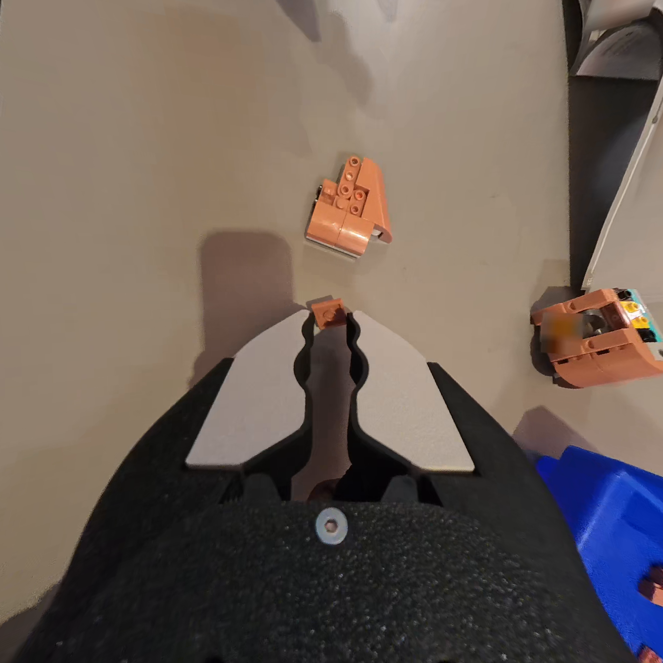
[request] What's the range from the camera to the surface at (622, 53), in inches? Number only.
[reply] 6.8
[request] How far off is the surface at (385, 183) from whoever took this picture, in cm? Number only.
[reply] 16.5
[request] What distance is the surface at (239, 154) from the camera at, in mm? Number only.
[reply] 151
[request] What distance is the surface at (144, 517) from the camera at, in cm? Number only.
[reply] 5.4
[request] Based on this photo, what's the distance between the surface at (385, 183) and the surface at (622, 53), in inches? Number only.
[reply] 6.7
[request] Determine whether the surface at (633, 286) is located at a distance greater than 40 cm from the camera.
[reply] No.
